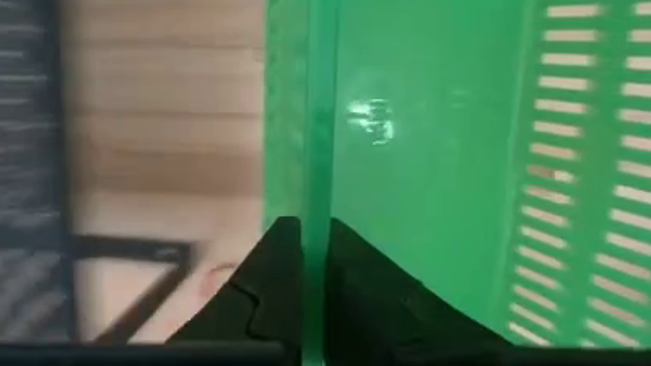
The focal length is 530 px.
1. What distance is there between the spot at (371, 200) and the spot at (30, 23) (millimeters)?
244 millimeters
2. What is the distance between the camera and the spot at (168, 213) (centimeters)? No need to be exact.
32 centimeters
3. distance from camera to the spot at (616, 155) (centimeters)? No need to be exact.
18 centimeters
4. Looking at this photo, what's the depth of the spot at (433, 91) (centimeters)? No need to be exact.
20 centimeters
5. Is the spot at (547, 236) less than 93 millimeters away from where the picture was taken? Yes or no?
No
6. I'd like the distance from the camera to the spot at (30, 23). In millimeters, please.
299 millimeters
